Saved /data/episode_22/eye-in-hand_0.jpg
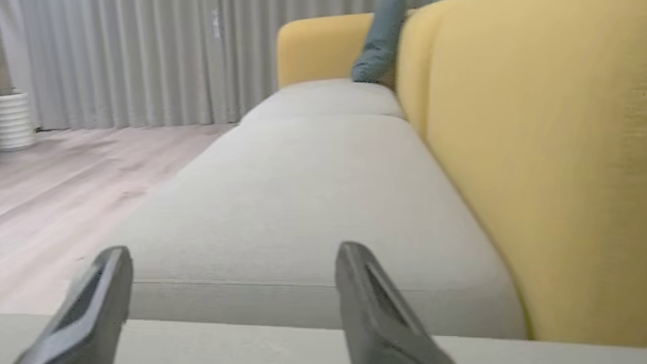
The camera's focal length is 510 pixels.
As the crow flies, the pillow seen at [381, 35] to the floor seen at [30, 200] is 1.71 m.
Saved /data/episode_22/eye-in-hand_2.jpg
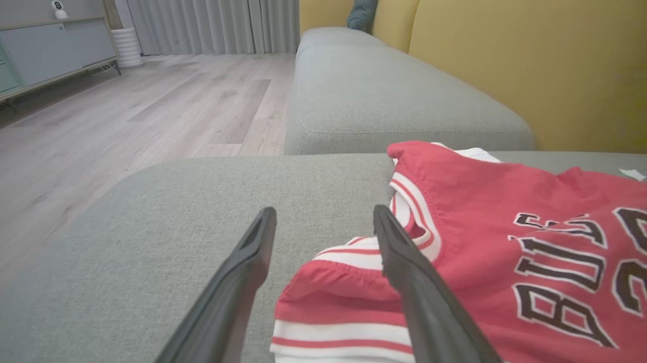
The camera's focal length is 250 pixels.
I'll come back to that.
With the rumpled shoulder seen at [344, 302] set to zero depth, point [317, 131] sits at 0.35 m.
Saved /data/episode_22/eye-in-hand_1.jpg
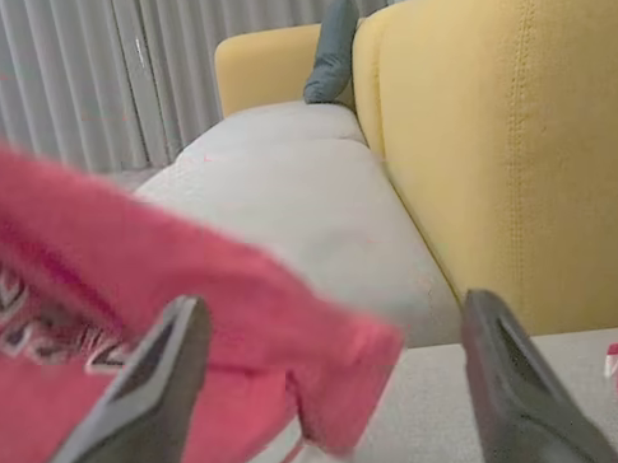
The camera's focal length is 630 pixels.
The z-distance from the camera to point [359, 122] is 2.17 m.
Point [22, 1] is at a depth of 3.67 m.
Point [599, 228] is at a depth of 0.54 m.
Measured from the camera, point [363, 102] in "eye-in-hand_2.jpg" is 0.55 m away.
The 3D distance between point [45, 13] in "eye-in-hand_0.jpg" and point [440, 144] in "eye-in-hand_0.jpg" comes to 3.61 m.
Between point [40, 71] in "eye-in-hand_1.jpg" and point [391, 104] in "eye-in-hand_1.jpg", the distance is 3.09 m.
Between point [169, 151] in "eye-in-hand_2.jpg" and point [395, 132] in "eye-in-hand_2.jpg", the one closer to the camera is point [395, 132] in "eye-in-hand_2.jpg".
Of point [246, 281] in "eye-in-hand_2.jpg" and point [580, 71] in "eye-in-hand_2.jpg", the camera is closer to point [246, 281] in "eye-in-hand_2.jpg".
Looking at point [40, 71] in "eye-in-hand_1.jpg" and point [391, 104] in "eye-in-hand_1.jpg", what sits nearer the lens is point [391, 104] in "eye-in-hand_1.jpg".
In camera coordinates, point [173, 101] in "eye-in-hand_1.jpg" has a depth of 3.82 m.
